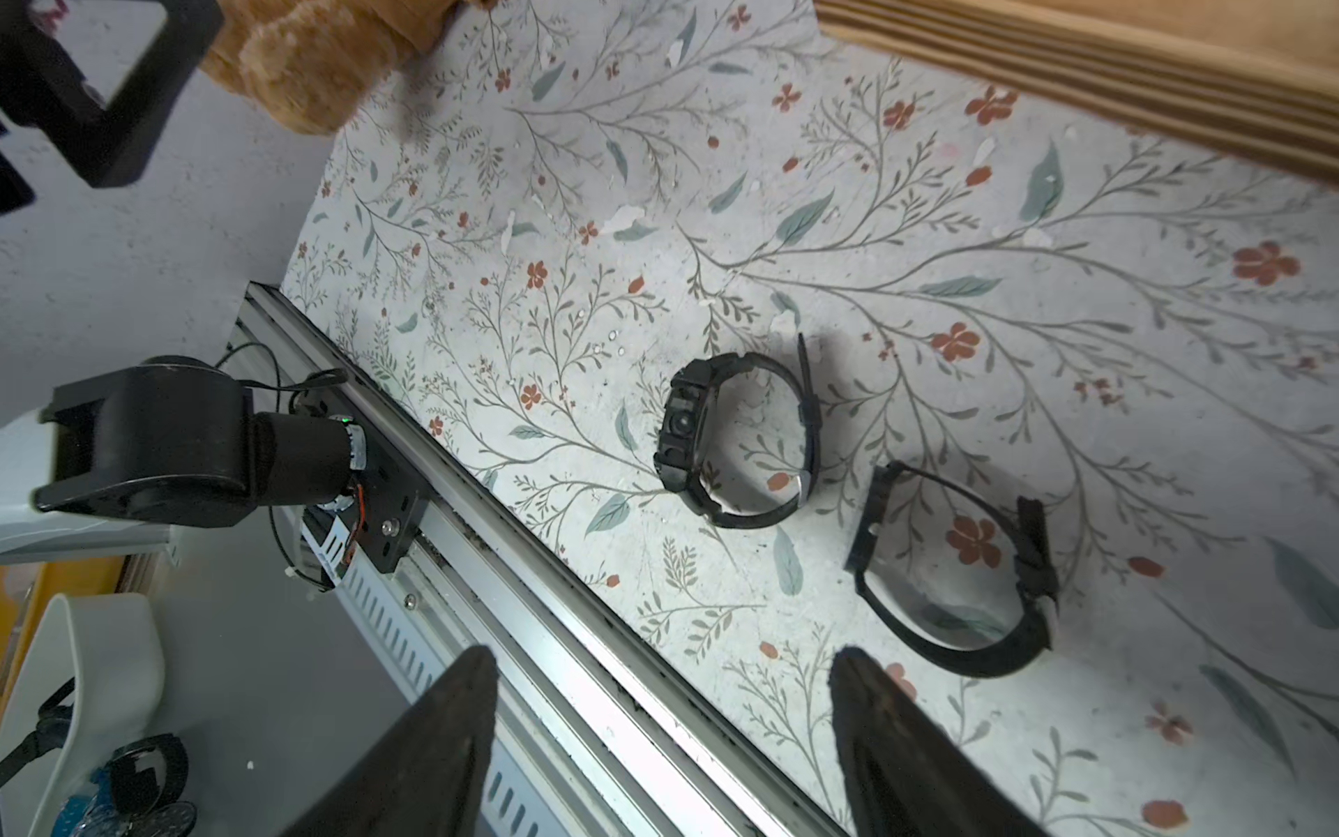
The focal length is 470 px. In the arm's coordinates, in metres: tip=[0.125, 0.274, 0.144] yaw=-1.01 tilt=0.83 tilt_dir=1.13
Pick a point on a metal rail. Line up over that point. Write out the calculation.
Metal rail: at (551, 579)
Spot straight below the gripper: (816, 592)
Offset right in the image: about -0.149 m
Offset up in the image: about -0.006 m (as if seen from straight overhead; perspective puts the point's pixel above the landing spot)
Image right, in the arm's axes = (cos(yaw), sin(yaw)) = (cos(-1.01), sin(-1.01)) = (0.532, -0.847)
Image up, in the arm's axes = (-sin(yaw), cos(yaw)) = (0.847, 0.532)
Move = offset right * image right + offset up * image up = -0.149 * (0.532, -0.847) + (-0.006) * (0.847, 0.532) = (-0.084, 0.123) m
New position = tip + move = (0.125, 0.274) + (-0.084, 0.123) = (0.041, 0.397) m
Distance to move = sqrt((-0.084)^2 + 0.123^2) = 0.149 m
Lined up before moving (within 0.02 m)? 0.149 >= 0.02, so no
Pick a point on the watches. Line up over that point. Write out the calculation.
Watches: at (681, 434)
Spot straight below the gripper: (816, 592)
Offset right in the image: about -0.037 m
Offset up in the image: about 0.059 m
Image right, in the arm's axes = (cos(yaw), sin(yaw)) = (cos(-1.01), sin(-1.01)) = (0.532, -0.847)
Image up, in the arm's axes = (-sin(yaw), cos(yaw)) = (0.847, 0.532)
Move = offset right * image right + offset up * image up = -0.037 * (0.532, -0.847) + 0.059 * (0.847, 0.532) = (0.030, 0.063) m
New position = tip + move = (0.125, 0.274) + (0.030, 0.063) = (0.155, 0.337) m
Distance to move = sqrt(0.030^2 + 0.063^2) = 0.070 m
Lined up before moving (within 0.02 m)? 0.070 >= 0.02, so no
